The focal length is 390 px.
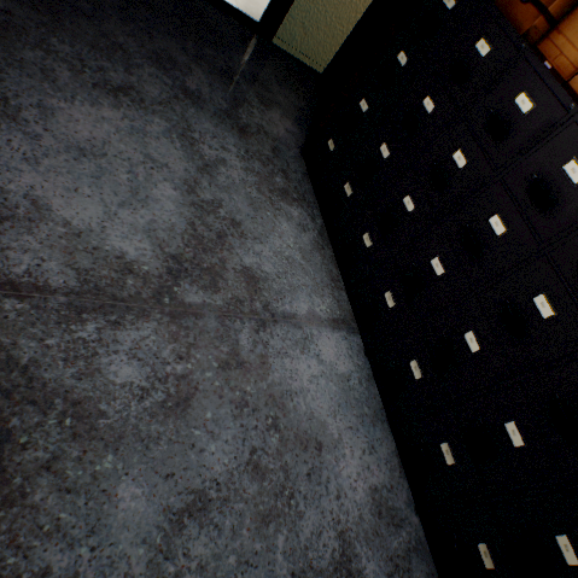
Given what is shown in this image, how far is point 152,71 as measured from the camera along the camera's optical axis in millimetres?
2343

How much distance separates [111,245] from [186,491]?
3.14 feet

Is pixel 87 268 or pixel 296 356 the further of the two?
pixel 296 356

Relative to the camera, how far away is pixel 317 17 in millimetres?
3538

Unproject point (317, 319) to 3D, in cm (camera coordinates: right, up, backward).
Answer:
(16, -16, -202)

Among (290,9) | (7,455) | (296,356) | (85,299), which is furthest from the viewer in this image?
(290,9)

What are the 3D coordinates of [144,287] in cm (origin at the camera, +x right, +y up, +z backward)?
(-56, 0, -155)

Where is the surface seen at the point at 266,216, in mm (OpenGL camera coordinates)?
(-125, 403, -2231)

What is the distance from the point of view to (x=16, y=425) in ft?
3.59

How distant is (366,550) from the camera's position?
1457mm

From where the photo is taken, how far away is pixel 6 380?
44.9 inches

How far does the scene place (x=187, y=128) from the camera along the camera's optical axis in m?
2.25

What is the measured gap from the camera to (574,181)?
4.53 feet

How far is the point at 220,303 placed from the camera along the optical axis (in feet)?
5.63

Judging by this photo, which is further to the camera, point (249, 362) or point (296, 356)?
point (296, 356)

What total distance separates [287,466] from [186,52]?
8.62 feet

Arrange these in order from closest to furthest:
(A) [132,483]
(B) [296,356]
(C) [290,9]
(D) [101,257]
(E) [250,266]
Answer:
1. (A) [132,483]
2. (D) [101,257]
3. (B) [296,356]
4. (E) [250,266]
5. (C) [290,9]

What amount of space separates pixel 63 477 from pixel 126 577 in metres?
0.32

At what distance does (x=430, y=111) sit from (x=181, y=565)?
2.17 meters

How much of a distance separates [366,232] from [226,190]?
812 mm

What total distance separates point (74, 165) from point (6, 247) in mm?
499

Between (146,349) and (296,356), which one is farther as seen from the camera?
(296,356)

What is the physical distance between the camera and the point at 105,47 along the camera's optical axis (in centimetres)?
221
